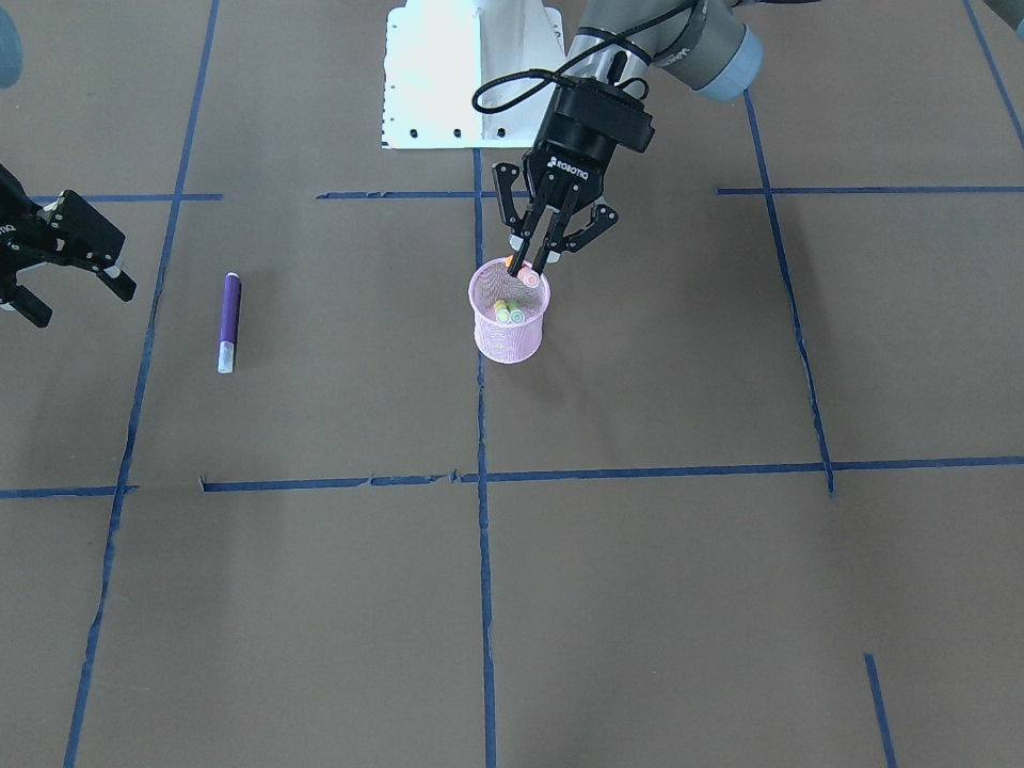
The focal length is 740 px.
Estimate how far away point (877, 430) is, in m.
0.881
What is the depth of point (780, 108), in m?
1.079
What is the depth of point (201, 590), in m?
0.774
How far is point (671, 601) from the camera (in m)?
0.787
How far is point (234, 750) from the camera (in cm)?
71.3
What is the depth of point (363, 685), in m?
0.743
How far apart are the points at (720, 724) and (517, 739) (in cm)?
20.4
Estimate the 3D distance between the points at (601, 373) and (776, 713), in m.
0.410
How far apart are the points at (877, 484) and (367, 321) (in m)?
0.636
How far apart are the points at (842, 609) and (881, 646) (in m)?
0.054
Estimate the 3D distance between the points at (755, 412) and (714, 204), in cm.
30.9
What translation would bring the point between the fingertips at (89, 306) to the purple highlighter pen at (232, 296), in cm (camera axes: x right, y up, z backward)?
3.5, 3.9, -23.3
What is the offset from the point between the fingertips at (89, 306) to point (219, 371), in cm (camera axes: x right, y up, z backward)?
3.4, -5.5, -19.9
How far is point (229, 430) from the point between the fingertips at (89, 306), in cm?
21.9
